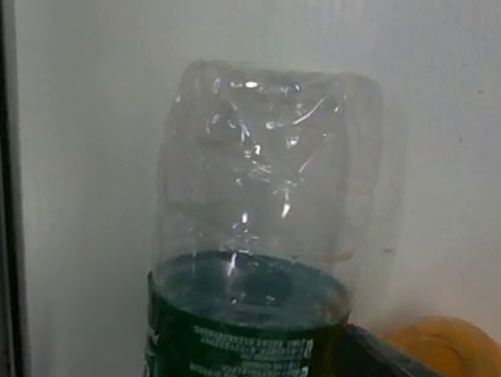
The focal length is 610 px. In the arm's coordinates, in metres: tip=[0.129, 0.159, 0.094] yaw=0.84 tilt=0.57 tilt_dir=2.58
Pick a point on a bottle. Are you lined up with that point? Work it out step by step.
Bottle: at (268, 153)
Where the gripper would land: (172, 291)
Offset right in the picture ≈ 0.027 m
Offset up in the picture ≈ 0.034 m
Picture right, in the arm's axes = (cos(yaw), sin(yaw)) = (cos(0.84), sin(0.84)) = (0.667, 0.745)
Picture up, in the arm's axes = (-sin(yaw), cos(yaw)) = (-0.745, 0.667)
Move = offset right × picture right + offset up × picture up = 0.027 × (0.667, 0.745) + 0.034 × (-0.745, 0.667) = (-0.007, 0.043) m
Target = tip + move = (0.129, 0.159) + (-0.007, 0.043) = (0.122, 0.202) m
Distance to move = √((-0.007)² + 0.043²) = 0.044 m
Lined up (within 0.02 m)? 0.044 ≥ 0.02, so no
